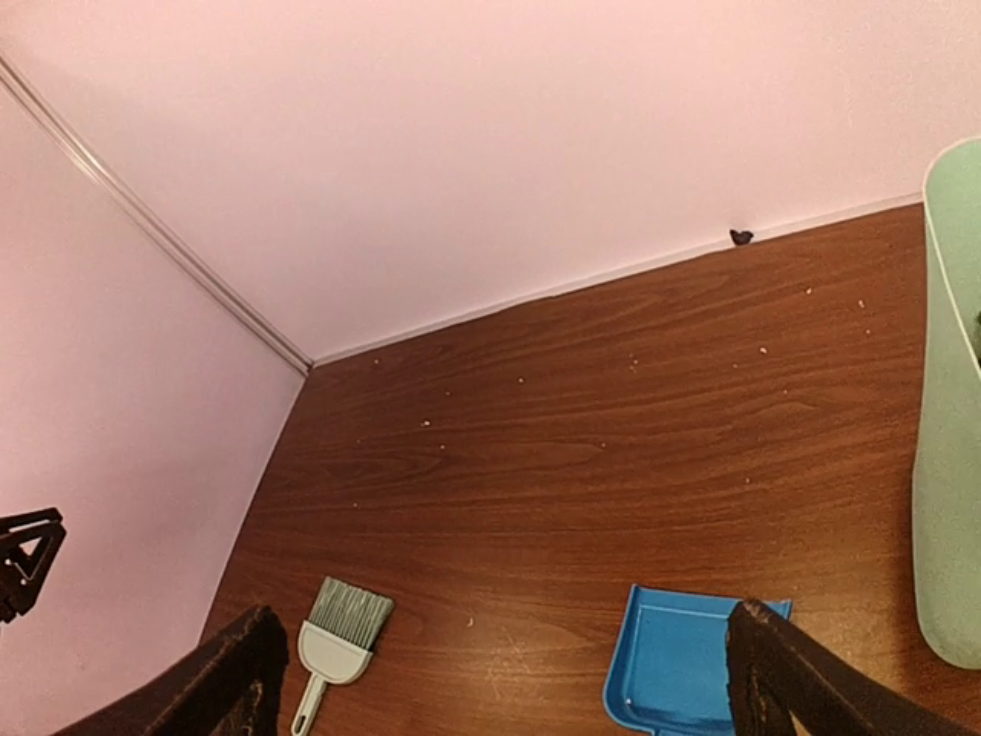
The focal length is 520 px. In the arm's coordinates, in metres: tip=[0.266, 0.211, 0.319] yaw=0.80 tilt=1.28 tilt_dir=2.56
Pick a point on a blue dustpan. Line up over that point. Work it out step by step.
Blue dustpan: at (669, 675)
Going straight down, the gripper lands at: (745, 718)
Offset right in the picture ~ -0.050 m
Offset up in the picture ~ 0.047 m
Picture right, in the arm's axes = (cos(yaw), sin(yaw)) = (cos(0.80), sin(0.80)) = (0.697, 0.717)
Picture up, in the arm's axes = (-sin(yaw), cos(yaw)) = (-0.717, 0.697)
Move = offset right * picture right + offset up * picture up = -0.050 * (0.697, 0.717) + 0.047 * (-0.717, 0.697) = (-0.069, -0.003) m
Goal = tip + move = (0.266, 0.211) + (-0.069, -0.003) = (0.197, 0.208) m
Distance to move = sqrt((-0.069)**2 + (-0.003)**2) = 0.069 m
Lined up before moving (within 0.02 m)? 0.069 >= 0.02, so no
